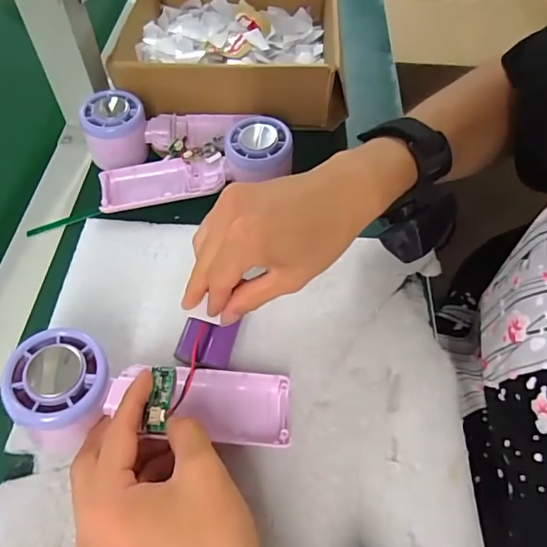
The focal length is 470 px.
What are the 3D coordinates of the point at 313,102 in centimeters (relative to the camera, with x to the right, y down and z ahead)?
(3.6, -16.0, 42.4)

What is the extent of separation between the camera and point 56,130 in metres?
0.53

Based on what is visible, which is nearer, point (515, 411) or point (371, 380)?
point (515, 411)

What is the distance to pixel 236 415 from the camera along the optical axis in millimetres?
309

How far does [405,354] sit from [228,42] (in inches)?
14.01

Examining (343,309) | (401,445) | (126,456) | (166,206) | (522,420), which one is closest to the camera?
(126,456)

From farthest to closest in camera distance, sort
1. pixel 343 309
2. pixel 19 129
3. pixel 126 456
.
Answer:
1. pixel 19 129
2. pixel 343 309
3. pixel 126 456

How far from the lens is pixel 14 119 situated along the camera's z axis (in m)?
0.50

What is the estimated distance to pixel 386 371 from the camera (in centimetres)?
33.2

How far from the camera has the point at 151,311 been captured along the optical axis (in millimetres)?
350

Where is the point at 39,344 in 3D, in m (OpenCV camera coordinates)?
(-0.137, 0.040, 0.274)

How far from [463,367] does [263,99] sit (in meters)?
0.28

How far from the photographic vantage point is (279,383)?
318 millimetres

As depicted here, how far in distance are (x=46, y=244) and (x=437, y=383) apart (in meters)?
0.31

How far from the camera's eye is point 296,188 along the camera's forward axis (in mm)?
284

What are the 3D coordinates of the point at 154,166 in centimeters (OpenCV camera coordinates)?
(-10.6, -9.5, 40.1)

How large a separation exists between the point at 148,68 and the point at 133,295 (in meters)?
0.20

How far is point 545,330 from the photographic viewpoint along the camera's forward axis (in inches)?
10.31

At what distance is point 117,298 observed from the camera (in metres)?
0.35

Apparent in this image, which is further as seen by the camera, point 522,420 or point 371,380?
point 371,380

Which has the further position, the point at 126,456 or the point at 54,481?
the point at 54,481

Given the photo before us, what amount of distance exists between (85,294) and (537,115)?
34.9 centimetres

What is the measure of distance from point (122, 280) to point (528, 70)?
33.1cm
